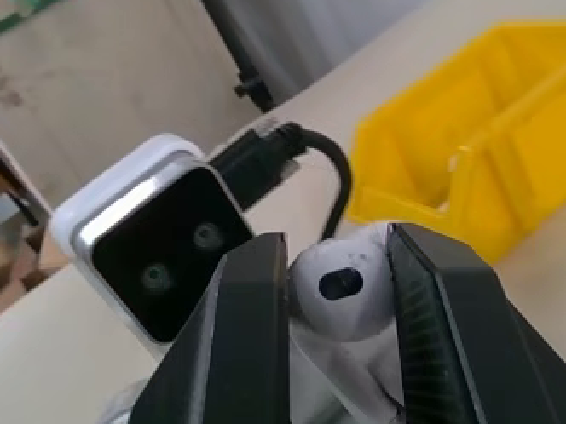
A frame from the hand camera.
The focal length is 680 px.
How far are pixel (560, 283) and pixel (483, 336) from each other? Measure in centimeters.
That's roughly 30.4 centimetres.

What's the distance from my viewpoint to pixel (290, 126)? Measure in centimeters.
It's roughly 22.7 centimetres from the lens.

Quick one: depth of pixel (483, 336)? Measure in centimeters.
The camera is 6.8 centimetres from pixel (483, 336).

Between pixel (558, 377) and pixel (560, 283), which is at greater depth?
That would be pixel (560, 283).

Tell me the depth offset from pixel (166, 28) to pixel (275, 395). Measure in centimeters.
My estimate is -92.2 centimetres.

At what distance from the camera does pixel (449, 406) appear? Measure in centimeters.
Approximately 6.6 centimetres.

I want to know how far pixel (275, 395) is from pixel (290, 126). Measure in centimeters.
About 16.9 centimetres, straight-line.

